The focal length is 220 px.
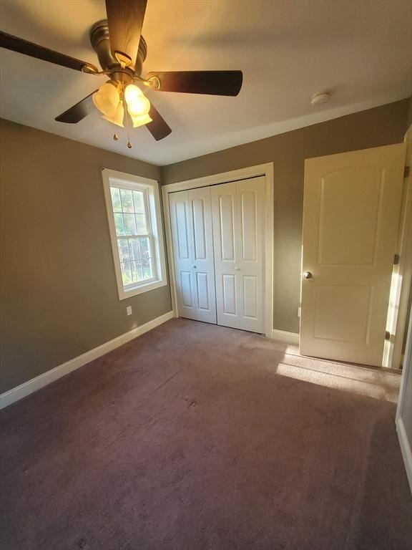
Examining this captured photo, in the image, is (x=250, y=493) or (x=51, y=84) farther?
(x=51, y=84)

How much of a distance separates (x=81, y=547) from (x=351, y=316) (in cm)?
246

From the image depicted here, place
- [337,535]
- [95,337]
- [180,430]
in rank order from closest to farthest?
[337,535], [180,430], [95,337]

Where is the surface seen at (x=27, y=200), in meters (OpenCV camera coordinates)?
(-1.60, -0.66, 1.95)

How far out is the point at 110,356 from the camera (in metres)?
2.59

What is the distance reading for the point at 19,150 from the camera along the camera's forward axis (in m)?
1.89

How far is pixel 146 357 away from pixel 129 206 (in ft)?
6.52

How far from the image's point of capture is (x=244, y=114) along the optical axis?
192cm

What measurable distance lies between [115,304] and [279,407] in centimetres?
213

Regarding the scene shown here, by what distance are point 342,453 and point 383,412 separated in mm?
552

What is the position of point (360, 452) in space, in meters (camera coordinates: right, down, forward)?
(0.95, 1.10, 1.35)

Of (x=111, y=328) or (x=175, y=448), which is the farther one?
(x=111, y=328)

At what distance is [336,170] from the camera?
6.42 feet

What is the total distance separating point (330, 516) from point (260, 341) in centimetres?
172

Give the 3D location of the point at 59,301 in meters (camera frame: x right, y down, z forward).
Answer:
(-1.49, 0.27, 2.21)

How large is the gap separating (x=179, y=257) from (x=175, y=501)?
271 centimetres

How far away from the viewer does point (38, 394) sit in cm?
201

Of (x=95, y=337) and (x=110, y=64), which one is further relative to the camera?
(x=95, y=337)

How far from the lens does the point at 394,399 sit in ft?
5.68

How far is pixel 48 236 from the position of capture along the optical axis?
2.10 meters

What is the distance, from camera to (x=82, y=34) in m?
1.08

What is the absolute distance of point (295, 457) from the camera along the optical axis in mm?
1338

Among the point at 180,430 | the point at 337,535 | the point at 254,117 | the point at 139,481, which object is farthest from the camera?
the point at 254,117
